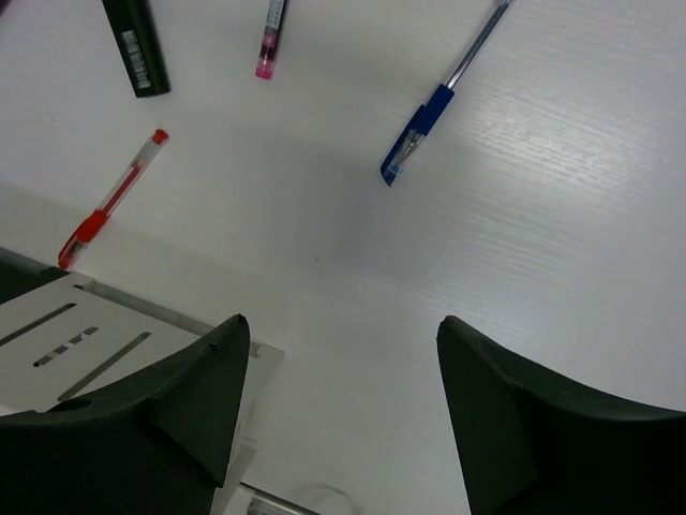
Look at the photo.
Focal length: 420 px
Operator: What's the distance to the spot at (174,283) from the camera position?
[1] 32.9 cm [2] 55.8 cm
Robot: [1]
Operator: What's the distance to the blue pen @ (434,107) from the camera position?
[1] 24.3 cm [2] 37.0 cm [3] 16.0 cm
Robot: [1]
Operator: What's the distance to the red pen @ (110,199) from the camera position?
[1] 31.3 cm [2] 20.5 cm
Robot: [1]
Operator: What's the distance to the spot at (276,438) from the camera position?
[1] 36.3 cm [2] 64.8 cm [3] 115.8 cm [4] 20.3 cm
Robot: [1]
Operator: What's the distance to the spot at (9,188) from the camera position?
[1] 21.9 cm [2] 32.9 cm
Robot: [2]
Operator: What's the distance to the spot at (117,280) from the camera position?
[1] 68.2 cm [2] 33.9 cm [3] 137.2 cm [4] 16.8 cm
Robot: [2]
